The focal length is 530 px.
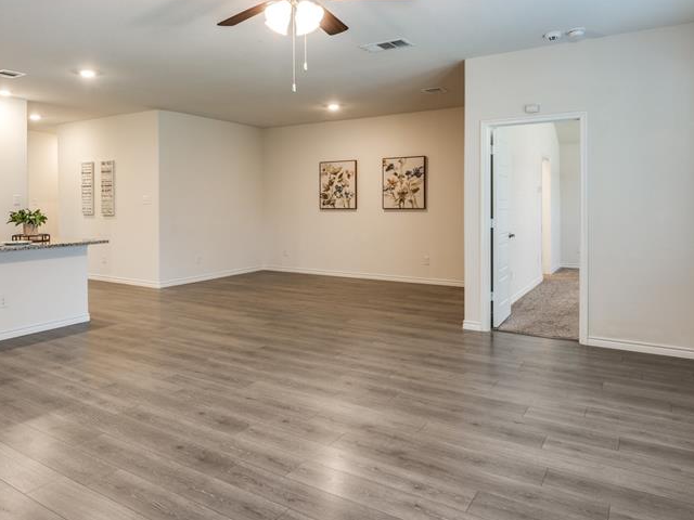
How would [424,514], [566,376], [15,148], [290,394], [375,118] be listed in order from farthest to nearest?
[375,118] > [15,148] > [566,376] > [290,394] > [424,514]

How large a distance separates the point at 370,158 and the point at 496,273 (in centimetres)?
400

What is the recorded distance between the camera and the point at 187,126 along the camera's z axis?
315 inches

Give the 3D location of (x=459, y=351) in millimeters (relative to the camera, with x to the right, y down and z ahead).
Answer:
(935, 774, 4795)

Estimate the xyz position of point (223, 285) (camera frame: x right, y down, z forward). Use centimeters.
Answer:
(-195, 39, 810)

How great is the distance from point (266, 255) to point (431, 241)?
10.6ft

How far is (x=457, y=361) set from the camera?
4.51m

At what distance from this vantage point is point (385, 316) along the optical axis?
243 inches

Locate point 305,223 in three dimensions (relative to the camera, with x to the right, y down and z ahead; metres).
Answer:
(-0.80, -0.68, 9.65)

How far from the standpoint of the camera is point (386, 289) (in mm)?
8057

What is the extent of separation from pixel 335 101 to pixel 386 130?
62.7 inches

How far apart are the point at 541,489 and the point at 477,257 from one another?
3087 millimetres

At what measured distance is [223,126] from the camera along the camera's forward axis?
28.9 feet

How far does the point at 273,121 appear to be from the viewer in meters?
9.03

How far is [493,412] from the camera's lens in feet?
11.4

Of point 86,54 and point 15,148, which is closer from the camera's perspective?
point 86,54

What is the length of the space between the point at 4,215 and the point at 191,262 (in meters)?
2.82

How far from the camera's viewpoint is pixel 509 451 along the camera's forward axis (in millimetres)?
2952

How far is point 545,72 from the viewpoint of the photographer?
505cm

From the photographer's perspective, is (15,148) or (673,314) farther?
(15,148)

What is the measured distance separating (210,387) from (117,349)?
136cm

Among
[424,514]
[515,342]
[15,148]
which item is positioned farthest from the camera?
[15,148]

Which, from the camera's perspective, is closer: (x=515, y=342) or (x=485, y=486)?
(x=485, y=486)
